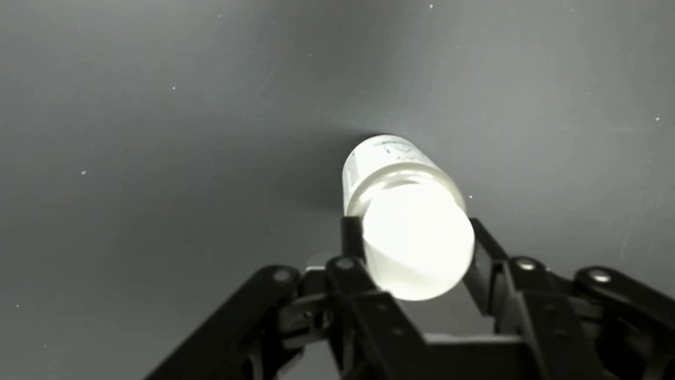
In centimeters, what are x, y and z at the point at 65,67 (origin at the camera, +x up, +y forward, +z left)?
(6.8, 23.7, 15.2)

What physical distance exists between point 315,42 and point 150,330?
0.217 metres

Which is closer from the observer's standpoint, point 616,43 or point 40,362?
point 616,43

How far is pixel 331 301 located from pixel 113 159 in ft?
0.641

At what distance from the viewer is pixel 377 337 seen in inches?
3.42

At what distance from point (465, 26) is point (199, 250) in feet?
0.679

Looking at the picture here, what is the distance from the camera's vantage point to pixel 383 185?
0.536 ft

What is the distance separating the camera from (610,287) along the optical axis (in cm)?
11.3

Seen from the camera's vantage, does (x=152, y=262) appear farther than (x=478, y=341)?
Yes

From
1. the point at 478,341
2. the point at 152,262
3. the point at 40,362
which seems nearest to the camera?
the point at 478,341

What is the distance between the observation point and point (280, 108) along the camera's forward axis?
0.244 metres

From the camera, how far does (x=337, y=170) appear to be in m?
0.255

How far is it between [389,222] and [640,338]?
0.078 metres

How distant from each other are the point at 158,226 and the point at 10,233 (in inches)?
3.70

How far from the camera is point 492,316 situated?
0.135m

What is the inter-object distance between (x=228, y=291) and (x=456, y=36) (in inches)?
8.25

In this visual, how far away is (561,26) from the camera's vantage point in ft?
0.764

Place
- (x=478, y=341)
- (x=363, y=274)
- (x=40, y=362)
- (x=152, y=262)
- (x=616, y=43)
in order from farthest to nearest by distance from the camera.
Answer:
(x=40, y=362), (x=152, y=262), (x=616, y=43), (x=363, y=274), (x=478, y=341)

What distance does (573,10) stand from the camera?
23.0 centimetres

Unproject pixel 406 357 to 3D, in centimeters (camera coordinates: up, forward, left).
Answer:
(-3.2, 8.0, -1.3)

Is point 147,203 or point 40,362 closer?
point 147,203

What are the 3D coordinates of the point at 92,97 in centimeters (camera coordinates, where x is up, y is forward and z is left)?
(5.3, 24.2, 13.9)

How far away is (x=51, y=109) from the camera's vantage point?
9.60 inches
